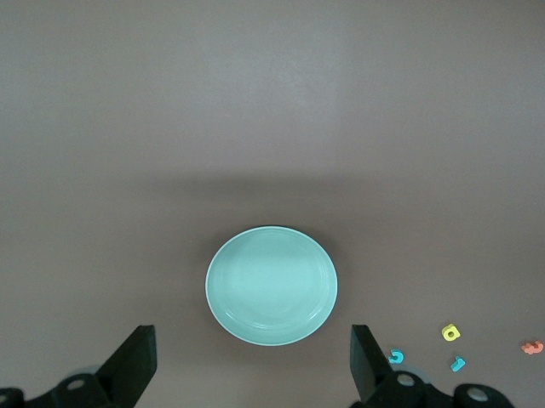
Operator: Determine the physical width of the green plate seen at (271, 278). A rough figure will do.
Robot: Looks like 20 centimetres.
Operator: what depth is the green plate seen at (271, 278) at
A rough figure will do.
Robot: It's 51 centimetres away.
